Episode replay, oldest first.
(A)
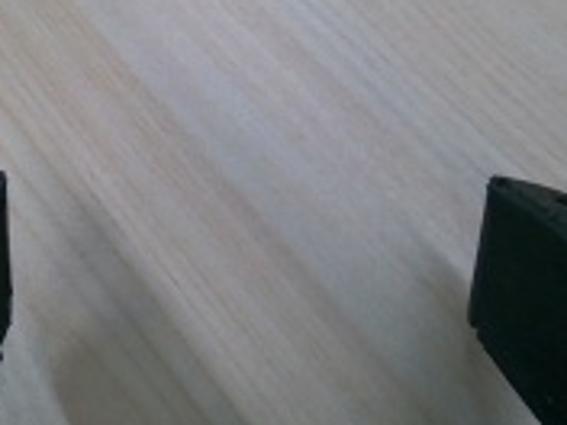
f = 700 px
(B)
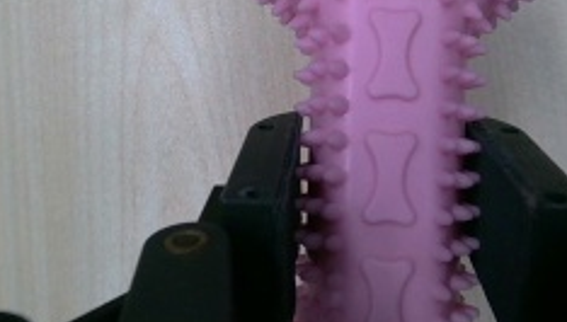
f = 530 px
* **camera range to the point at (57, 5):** 15 centimetres
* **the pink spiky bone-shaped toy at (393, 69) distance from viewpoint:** 7 centimetres
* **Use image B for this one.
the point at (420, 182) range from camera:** 7 centimetres
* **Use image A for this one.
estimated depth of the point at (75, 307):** 11 centimetres
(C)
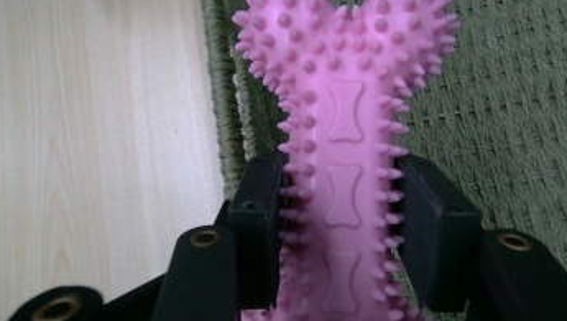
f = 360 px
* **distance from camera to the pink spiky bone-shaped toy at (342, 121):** 8 centimetres
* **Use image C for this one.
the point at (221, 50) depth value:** 14 centimetres
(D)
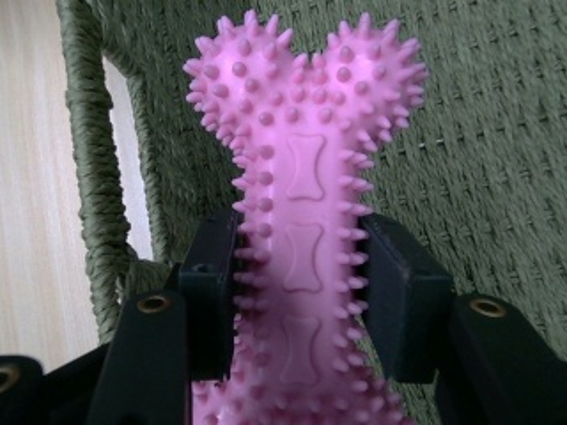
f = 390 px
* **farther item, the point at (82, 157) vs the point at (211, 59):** the point at (82, 157)
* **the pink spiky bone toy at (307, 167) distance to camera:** 8 centimetres
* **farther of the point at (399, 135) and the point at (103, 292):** the point at (399, 135)
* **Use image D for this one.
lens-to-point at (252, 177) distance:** 8 centimetres
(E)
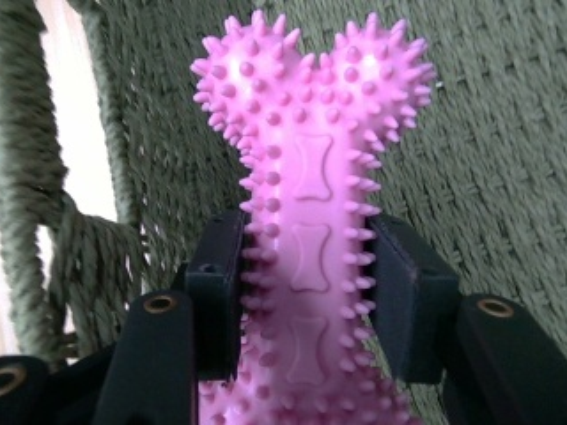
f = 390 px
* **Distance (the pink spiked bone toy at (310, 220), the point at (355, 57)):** 3 centimetres
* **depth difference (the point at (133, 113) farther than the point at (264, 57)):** 7 centimetres
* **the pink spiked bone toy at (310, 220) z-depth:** 8 centimetres
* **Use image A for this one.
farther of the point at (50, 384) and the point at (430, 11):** the point at (430, 11)
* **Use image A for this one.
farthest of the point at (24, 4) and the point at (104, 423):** the point at (24, 4)
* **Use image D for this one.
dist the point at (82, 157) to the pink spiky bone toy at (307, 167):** 7 centimetres
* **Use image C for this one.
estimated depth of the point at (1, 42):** 31 centimetres
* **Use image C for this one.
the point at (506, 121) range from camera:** 23 centimetres
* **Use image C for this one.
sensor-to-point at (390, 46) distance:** 8 centimetres
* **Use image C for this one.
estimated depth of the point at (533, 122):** 23 centimetres
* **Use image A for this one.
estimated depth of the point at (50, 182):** 12 centimetres
